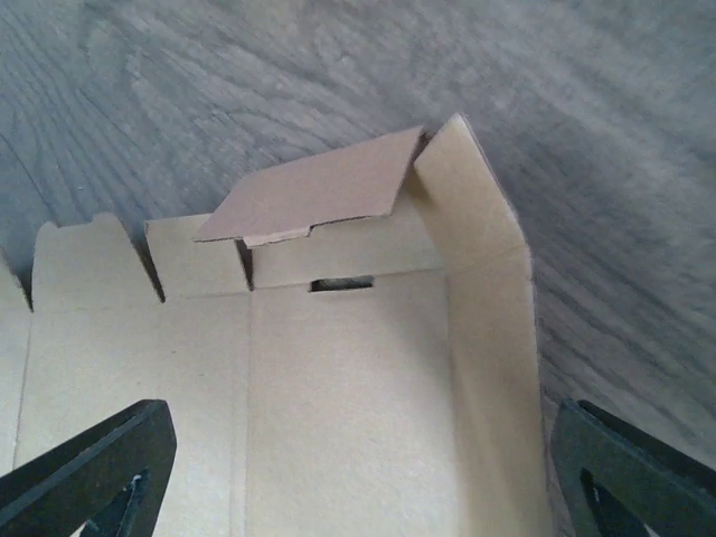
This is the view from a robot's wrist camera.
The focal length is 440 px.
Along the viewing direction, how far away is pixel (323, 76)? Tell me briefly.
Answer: Along the camera's viewing axis, pixel (323, 76) is 207 millimeters out.
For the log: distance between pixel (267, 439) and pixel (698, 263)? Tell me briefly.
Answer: Pixel (698, 263) lies at a distance from pixel (267, 439) of about 176 millimeters.
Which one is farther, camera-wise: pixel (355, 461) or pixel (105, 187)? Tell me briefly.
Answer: Of the two, pixel (355, 461) and pixel (105, 187), the farther is pixel (105, 187).
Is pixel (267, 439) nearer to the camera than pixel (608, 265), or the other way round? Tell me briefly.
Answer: Depth-wise, of pixel (608, 265) and pixel (267, 439), the nearer is pixel (608, 265).
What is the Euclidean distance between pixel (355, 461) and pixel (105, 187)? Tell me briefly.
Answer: The distance from pixel (355, 461) to pixel (105, 187) is 196 millimeters.
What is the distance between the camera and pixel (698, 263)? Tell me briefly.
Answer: The range from the camera to pixel (698, 263) is 148 millimeters.
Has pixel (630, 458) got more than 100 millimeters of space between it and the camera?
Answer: No
